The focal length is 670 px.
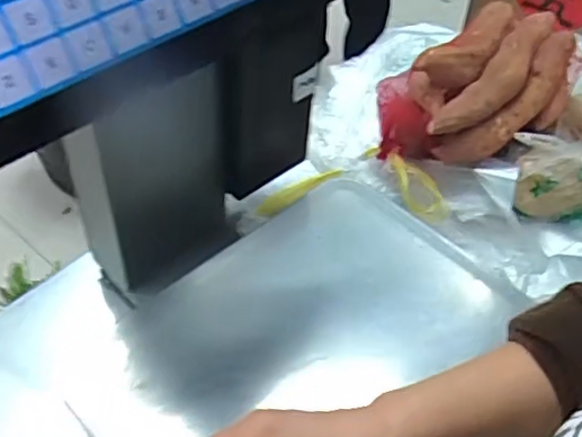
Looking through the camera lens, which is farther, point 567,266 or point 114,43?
point 567,266

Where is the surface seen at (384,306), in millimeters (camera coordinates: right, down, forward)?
(90, 85, 646)

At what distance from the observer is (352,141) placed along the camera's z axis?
908mm

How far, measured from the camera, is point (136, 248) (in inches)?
26.60

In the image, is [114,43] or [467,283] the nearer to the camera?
[114,43]

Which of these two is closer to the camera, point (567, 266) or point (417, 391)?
point (417, 391)

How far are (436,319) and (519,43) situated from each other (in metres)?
0.416

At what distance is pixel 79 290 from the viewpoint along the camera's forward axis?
74.7 cm

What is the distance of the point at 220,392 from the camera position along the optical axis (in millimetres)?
587

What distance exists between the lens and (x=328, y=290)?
65.0 centimetres

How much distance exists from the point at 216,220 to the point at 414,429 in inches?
14.87

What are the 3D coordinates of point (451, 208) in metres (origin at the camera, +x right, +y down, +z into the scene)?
(0.188, -0.011, 0.791)

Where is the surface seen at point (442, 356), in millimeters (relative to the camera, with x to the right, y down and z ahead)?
(143, 130, 629)

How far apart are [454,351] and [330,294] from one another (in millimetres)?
128

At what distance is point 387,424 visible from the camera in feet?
1.333

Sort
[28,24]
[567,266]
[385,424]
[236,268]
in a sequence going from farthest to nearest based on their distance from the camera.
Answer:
[567,266] → [236,268] → [385,424] → [28,24]

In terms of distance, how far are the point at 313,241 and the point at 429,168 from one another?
21.4 cm

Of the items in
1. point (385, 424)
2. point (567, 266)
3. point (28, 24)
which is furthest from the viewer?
point (567, 266)

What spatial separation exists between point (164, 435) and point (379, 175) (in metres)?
0.404

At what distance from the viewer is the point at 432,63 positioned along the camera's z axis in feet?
2.615

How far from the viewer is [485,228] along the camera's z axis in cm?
79.6

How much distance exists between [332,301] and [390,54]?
20.36 inches

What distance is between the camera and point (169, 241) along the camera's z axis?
0.696m
